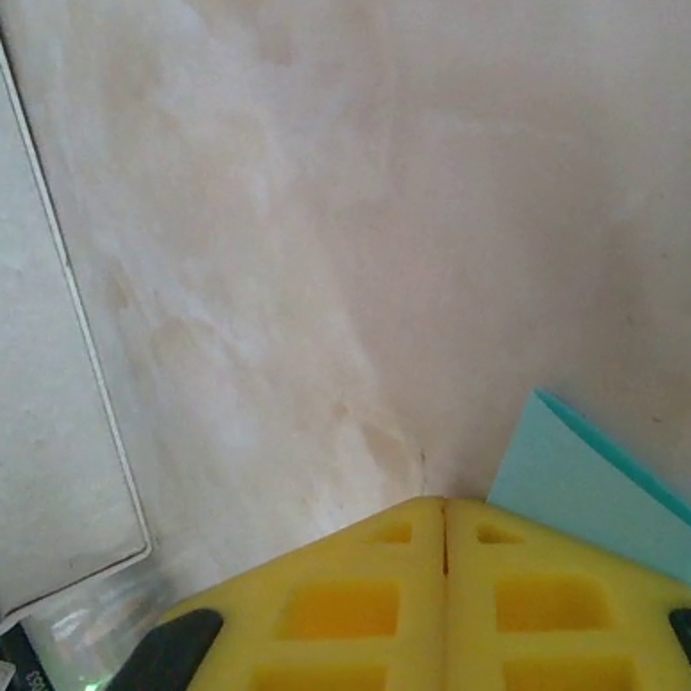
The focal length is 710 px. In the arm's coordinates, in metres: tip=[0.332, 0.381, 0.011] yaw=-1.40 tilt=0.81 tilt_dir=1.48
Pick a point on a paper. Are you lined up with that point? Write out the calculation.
Paper: pixel (618, 522)
Where the gripper would land if lowered vertically: (455, 528)
Error right in the picture ≈ 0.025 m
Error up in the picture ≈ 0.014 m
Picture right, in the arm's axes = (cos(yaw), sin(yaw)) = (cos(-1.40), sin(-1.40)) = (0.170, -0.985)
Picture up, in the arm's axes = (-sin(yaw), cos(yaw)) = (0.985, 0.170)
Move = error right * picture right + error up * picture up = 0.025 * (0.170, -0.985) + 0.014 * (0.985, 0.170) = (0.018, -0.022) m
Goal = tip + move = (0.332, 0.381) + (0.018, -0.022) = (0.350, 0.359) m
Length of the move = sqrt(0.018^2 + (-0.022)^2) = 0.028 m
Lined up (within 0.02 m)? 0.028 >= 0.02, so no
